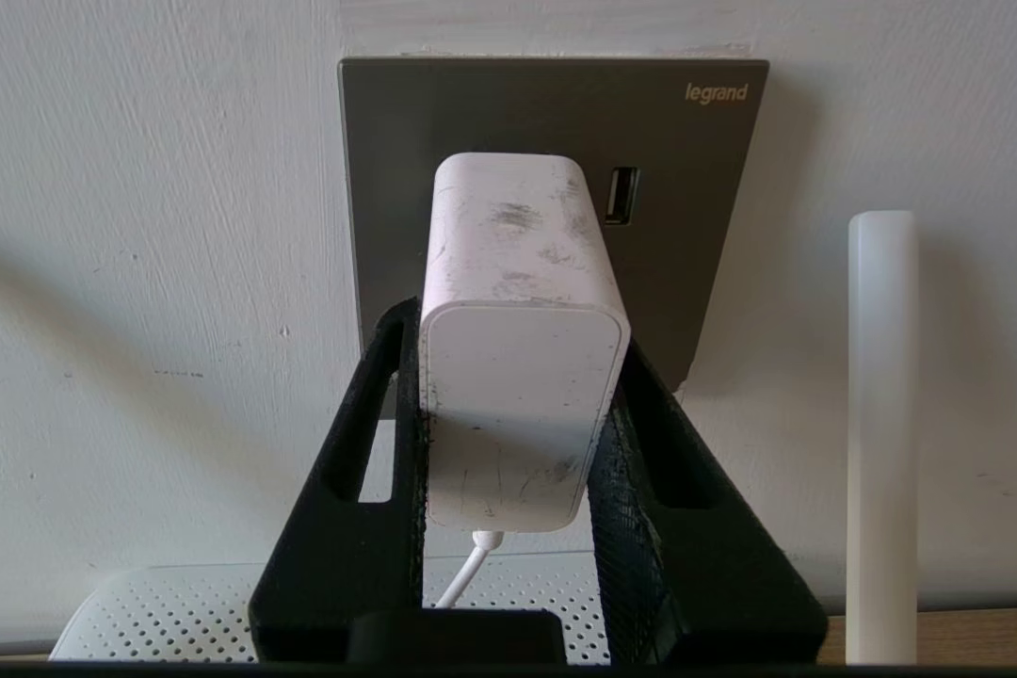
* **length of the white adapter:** 7.4 cm
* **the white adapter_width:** 3.1 cm
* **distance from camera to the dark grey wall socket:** 13.3 cm
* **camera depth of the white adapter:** 9.6 cm
